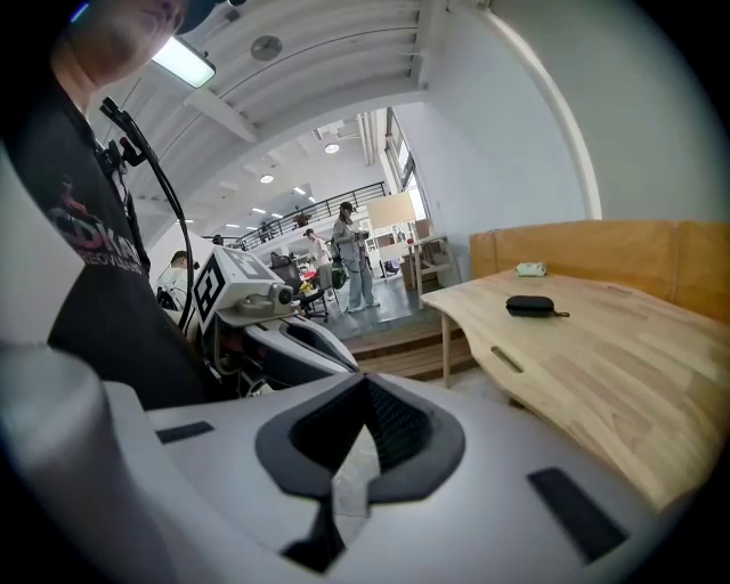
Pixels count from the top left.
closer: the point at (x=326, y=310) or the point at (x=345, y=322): the point at (x=345, y=322)
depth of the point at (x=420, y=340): 151 centimetres
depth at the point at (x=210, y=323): 12 centimetres
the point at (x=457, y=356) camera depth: 124 centimetres
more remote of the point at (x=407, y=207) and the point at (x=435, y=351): the point at (x=407, y=207)
